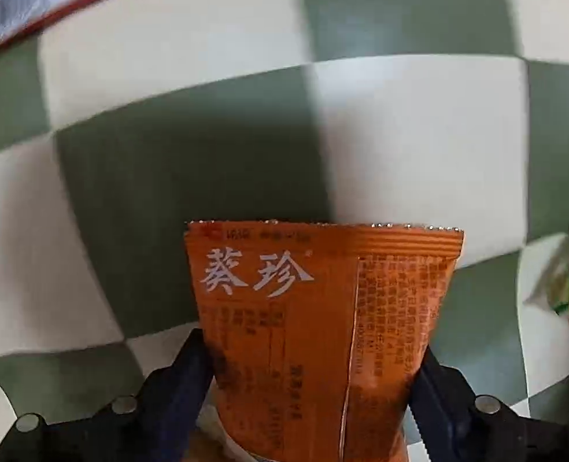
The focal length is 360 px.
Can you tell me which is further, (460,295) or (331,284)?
(460,295)

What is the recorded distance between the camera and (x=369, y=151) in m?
0.10

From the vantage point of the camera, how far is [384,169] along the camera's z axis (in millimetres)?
104

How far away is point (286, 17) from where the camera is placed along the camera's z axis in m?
0.09

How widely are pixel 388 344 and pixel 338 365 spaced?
0.044 feet

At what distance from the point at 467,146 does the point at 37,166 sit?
0.14 m

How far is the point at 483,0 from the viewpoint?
0.10 metres

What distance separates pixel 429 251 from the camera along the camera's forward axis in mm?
72

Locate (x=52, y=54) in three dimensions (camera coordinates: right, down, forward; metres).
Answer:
(-0.077, -0.058, 0.089)

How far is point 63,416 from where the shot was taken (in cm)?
11.7

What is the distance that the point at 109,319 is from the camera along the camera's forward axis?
11.2cm

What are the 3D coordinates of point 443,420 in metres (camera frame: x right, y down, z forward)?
(0.033, 0.040, 0.062)

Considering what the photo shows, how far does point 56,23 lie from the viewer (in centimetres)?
8.6

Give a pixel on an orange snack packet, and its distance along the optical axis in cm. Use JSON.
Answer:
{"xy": [317, 339], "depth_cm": 8.1}

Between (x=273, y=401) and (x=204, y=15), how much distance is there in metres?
0.11

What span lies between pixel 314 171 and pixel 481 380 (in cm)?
10.8

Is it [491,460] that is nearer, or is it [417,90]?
[491,460]

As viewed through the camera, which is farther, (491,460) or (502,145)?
(502,145)
